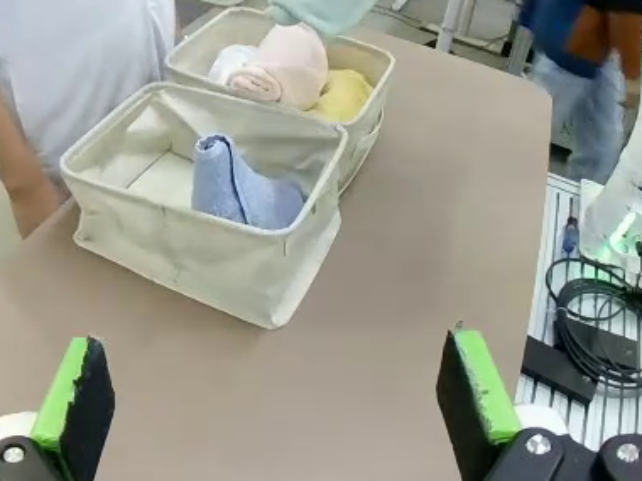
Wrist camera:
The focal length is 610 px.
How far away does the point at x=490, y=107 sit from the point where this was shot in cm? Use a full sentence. The photo places the point at x=490, y=107 at a depth of 107.3 centimeters.
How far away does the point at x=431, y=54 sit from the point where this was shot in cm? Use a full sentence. The photo places the point at x=431, y=54 at a depth of 119.0 centimeters.
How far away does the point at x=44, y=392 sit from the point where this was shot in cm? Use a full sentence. The photo places the point at x=44, y=392 at a depth of 55.3 centimeters.
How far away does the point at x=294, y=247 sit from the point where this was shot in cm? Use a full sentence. The photo places the point at x=294, y=247 at a depth of 62.6 centimeters.
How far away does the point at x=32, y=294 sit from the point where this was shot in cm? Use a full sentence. The photo places the point at x=32, y=294 at a depth of 63.1 centimeters.
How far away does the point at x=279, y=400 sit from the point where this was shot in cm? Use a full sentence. The photo places the point at x=279, y=400 at a depth of 60.1 centimeters.
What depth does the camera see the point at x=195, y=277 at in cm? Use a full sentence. Measured from the camera, the point at x=195, y=277 is 65.3 centimeters away.
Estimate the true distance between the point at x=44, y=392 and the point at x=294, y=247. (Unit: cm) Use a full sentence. Taking depth into account, the point at x=44, y=392 and the point at x=294, y=247 are 29.4 centimeters apart.
